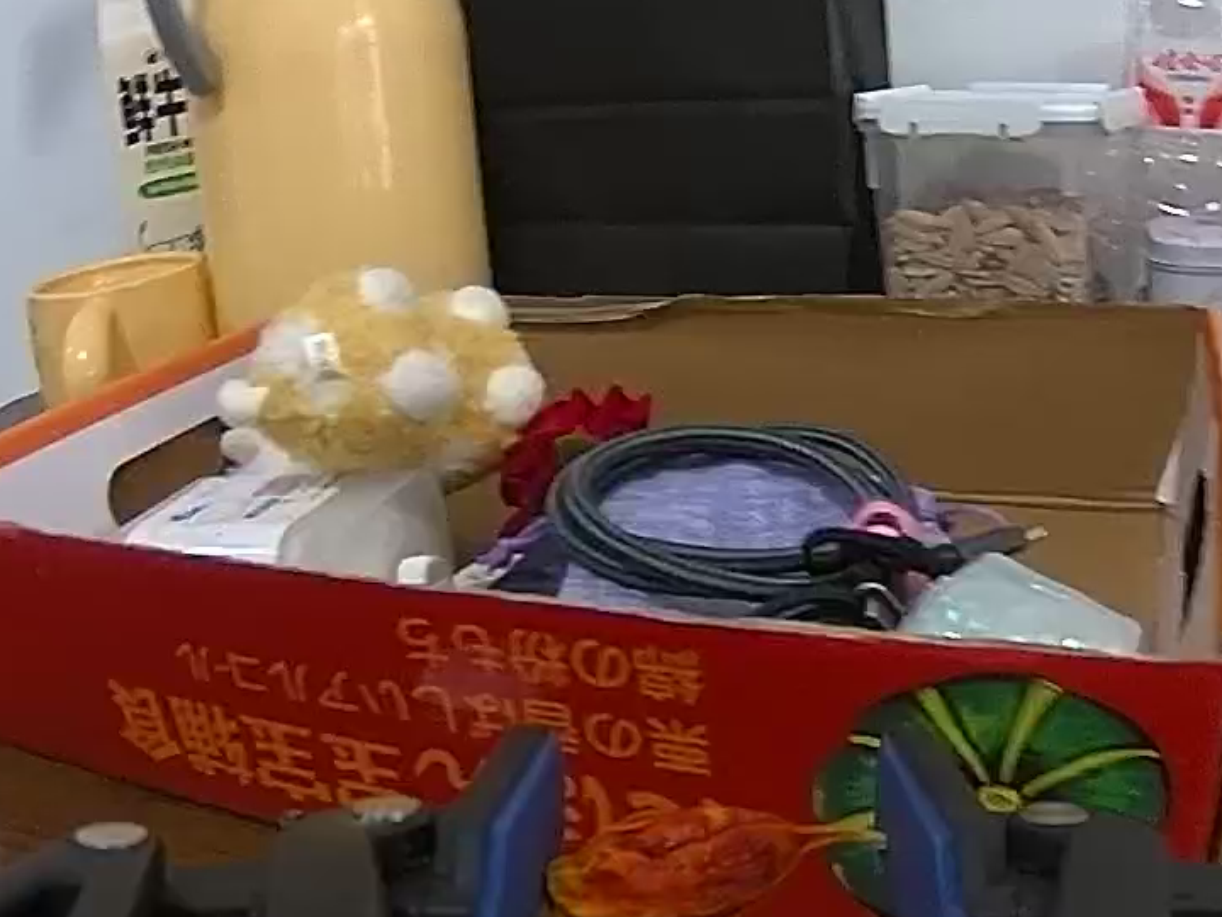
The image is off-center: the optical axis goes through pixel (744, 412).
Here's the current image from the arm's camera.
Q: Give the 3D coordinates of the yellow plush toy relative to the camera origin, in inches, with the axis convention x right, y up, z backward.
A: -3.7, 0.8, -12.7
